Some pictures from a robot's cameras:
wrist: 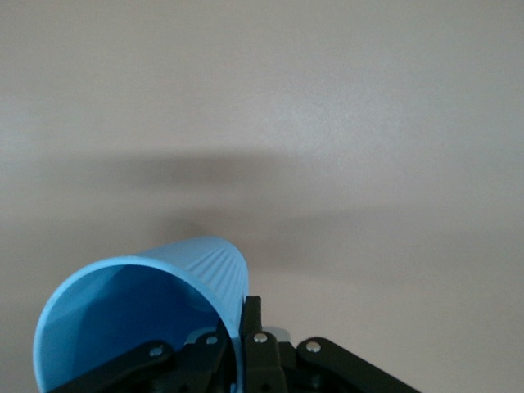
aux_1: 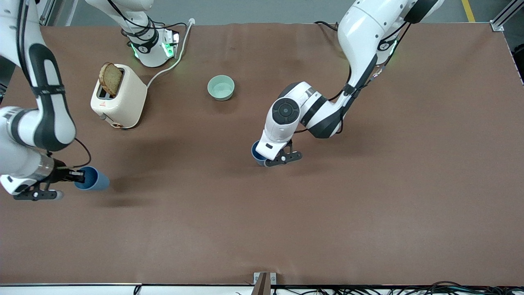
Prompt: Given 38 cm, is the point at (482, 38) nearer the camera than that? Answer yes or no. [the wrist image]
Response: Yes

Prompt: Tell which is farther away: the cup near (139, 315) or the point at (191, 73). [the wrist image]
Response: The point at (191, 73)

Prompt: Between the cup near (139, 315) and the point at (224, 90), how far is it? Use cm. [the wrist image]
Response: Approx. 18.7 cm

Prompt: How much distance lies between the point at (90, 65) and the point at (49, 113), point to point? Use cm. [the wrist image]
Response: Approx. 5.7 cm

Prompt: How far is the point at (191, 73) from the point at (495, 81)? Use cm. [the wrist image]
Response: Approx. 25.9 cm

